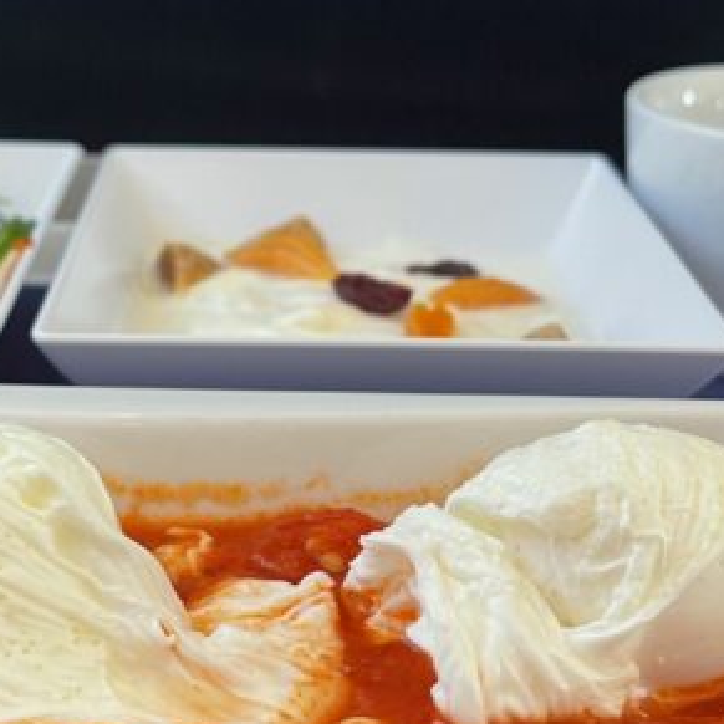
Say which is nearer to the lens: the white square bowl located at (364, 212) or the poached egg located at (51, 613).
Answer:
The poached egg.
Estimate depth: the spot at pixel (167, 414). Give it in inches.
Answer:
9.0 in.
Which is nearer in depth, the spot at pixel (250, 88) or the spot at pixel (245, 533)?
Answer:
The spot at pixel (245, 533).
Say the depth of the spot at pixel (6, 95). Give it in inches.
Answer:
13.9 in.
